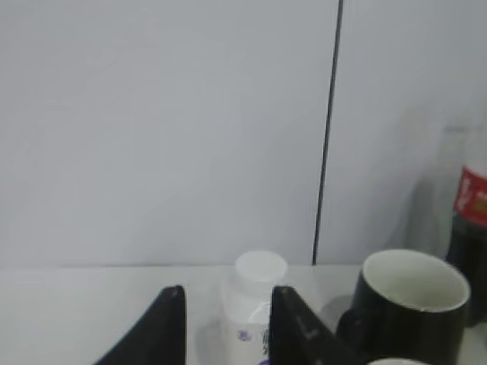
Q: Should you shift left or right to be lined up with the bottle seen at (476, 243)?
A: right
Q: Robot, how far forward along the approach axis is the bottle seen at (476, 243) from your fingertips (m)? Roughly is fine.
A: 0.26 m
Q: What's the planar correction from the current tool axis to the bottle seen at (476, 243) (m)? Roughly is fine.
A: right by 0.23 m and down by 0.10 m
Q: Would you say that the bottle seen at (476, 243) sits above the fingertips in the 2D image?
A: yes
